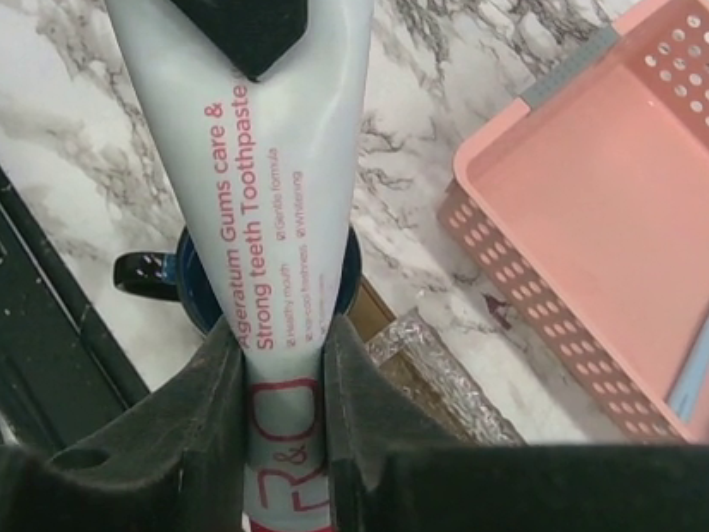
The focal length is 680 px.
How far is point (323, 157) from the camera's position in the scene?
10.9 cm

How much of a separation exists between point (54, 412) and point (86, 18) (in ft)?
0.884

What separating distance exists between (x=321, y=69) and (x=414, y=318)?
232mm

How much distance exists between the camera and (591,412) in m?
0.441

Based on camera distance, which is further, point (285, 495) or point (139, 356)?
point (139, 356)

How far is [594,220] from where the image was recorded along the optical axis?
468 mm

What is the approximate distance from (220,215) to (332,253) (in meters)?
0.020

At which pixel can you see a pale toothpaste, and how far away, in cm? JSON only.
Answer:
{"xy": [280, 153], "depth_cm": 10.7}

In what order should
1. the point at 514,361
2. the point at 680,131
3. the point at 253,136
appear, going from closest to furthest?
1. the point at 253,136
2. the point at 514,361
3. the point at 680,131

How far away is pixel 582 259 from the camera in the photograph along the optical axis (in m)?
0.460

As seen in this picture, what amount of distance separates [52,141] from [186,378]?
386mm

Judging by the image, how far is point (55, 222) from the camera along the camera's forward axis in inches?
16.63

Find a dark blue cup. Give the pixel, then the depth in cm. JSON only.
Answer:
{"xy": [163, 277], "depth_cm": 32.1}

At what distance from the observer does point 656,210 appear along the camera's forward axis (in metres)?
0.476

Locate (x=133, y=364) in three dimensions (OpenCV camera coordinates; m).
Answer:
(-0.137, 0.061, 0.411)

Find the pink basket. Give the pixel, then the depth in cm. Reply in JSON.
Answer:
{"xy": [572, 179], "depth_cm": 47.3}

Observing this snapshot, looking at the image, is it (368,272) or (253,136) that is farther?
(368,272)

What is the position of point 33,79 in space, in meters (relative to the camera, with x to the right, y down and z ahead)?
(-0.219, -0.127, 0.441)

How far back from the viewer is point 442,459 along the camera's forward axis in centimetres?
4.1

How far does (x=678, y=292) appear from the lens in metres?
0.464
